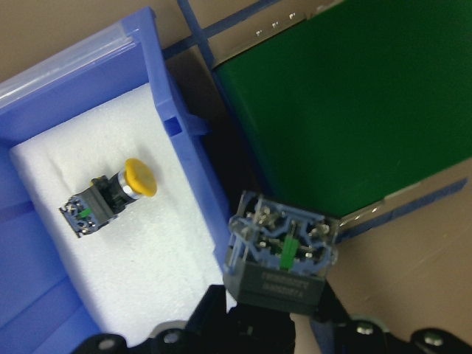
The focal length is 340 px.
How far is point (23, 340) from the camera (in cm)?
26.9
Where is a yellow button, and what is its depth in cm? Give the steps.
Location: (140, 178)
Edge pixels: (125, 163), (155, 193)
Size in pixels = √((155 − 125)² + (193 − 163)²) = 42 px
Real size ≈ 3.7 cm
Distance from the camera = focal length × real size ÷ size in pixels = 340 × 3.7 ÷ 42 = 30.0 cm
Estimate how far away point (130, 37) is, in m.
0.271
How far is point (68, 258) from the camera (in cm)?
33.5
